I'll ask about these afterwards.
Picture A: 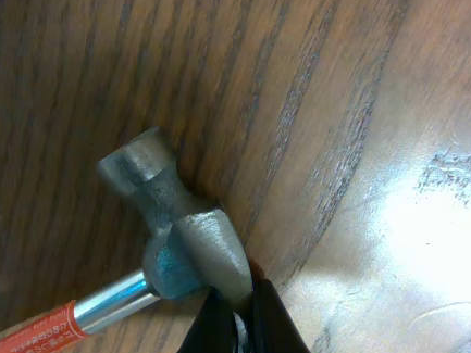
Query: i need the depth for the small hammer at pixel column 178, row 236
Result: It's roughly 3.3 in from the lens.
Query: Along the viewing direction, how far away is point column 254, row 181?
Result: 3.4 in or so.
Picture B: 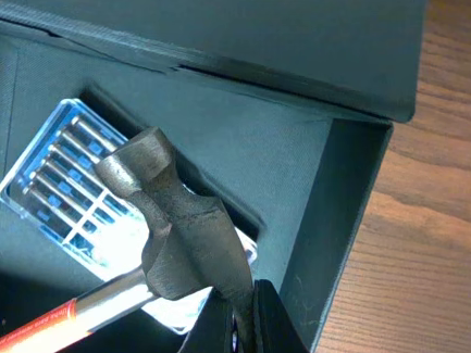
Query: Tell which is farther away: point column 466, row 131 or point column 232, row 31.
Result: My answer is point column 466, row 131.
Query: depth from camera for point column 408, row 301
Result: Estimated at 8.6 in.
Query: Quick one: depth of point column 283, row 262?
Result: Close to 8.4 in.
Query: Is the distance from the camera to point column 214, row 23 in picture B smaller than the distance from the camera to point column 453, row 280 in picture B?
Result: Yes.
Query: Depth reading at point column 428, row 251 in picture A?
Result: It's about 3.6 in away.
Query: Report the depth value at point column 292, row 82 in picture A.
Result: About 3.2 in from the camera.
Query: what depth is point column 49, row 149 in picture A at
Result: Maybe 3.4 in.
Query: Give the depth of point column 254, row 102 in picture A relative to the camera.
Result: Looks like 3.2 in.
